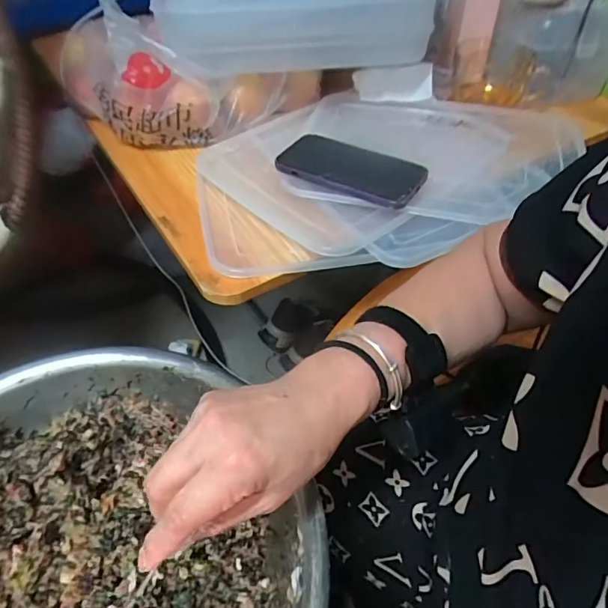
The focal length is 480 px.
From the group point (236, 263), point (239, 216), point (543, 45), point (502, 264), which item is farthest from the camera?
point (543, 45)

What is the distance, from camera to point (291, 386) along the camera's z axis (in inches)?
11.87

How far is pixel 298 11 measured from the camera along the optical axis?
0.556 m

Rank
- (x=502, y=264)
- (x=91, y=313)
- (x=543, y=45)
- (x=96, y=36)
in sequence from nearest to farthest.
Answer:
1. (x=502, y=264)
2. (x=543, y=45)
3. (x=96, y=36)
4. (x=91, y=313)

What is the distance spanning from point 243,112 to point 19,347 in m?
1.045

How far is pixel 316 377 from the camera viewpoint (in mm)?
310

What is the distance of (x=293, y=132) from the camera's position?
2.088ft

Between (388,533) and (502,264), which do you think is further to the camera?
(388,533)

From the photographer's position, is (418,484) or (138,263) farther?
(138,263)

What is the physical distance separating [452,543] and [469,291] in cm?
19.6

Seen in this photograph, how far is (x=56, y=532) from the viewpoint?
1.286 feet

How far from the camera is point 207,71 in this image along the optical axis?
62.9 centimetres

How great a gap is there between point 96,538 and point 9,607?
3.43 inches

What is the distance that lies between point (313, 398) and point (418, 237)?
0.892ft

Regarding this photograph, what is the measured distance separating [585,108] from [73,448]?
2.558 feet

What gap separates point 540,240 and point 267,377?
0.962 meters

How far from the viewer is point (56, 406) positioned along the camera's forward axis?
0.491 metres

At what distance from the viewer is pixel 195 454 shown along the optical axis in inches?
10.15

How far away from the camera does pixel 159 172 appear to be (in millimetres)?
599

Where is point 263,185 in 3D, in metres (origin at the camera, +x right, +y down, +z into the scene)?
(-0.047, -0.139, 0.562)

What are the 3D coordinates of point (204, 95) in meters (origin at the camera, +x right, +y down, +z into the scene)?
(-0.128, -0.266, 0.611)

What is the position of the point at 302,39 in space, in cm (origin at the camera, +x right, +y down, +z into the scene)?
(-0.2, -31.7, 57.4)

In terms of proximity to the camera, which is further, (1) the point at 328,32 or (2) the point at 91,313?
(2) the point at 91,313
